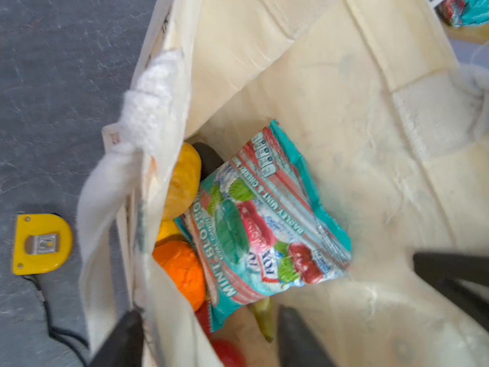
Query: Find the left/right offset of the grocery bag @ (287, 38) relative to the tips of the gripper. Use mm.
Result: right 47 mm
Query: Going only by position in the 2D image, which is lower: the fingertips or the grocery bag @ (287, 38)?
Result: the fingertips
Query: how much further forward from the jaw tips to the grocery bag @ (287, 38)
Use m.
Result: around 0.107 m
